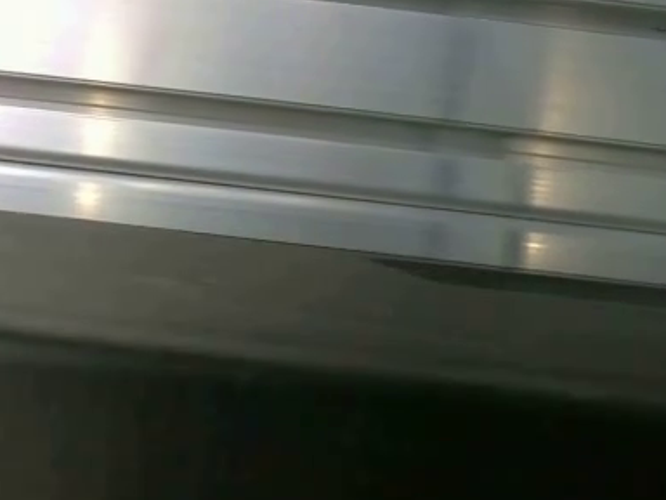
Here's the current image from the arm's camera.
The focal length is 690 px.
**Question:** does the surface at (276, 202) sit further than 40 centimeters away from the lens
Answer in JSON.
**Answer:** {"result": false}

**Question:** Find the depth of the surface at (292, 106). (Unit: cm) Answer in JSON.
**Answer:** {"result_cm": 19.9}

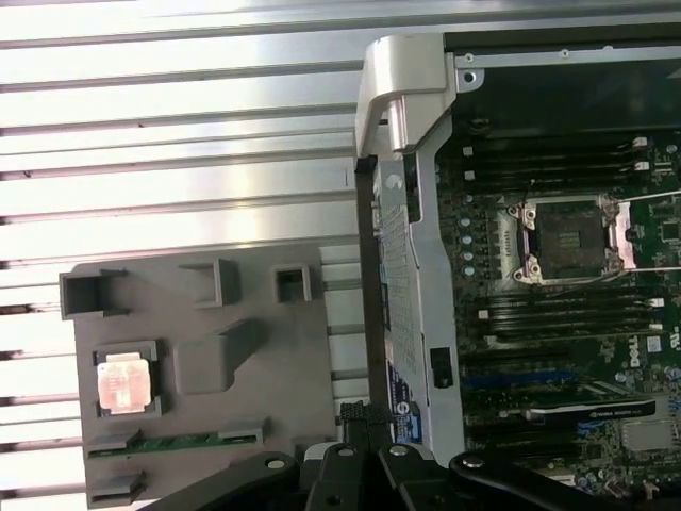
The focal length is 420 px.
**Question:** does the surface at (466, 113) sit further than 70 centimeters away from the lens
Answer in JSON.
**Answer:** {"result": false}

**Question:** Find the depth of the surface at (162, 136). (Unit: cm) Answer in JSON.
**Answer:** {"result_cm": 37.7}

